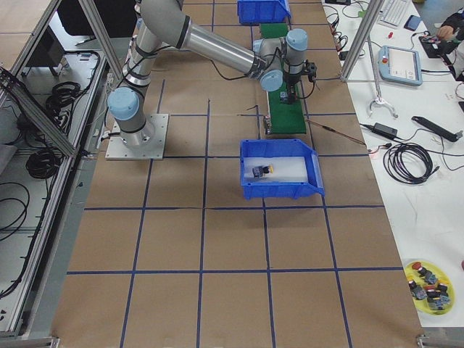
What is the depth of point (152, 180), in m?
1.127
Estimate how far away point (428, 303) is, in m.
0.946
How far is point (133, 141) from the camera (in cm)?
116.9
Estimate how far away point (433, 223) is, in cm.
109.2
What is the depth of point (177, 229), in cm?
102.4
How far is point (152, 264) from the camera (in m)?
0.959
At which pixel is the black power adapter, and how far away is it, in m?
(378, 128), 1.326 m
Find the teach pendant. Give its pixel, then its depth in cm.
(397, 64), 152.8 cm
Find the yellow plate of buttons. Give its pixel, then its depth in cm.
(431, 290), 94.9 cm
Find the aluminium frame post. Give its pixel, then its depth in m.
(364, 32), 1.169 m
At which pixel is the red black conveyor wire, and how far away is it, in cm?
(329, 128), 124.1 cm
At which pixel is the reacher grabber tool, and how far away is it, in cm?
(379, 101), 142.1 cm
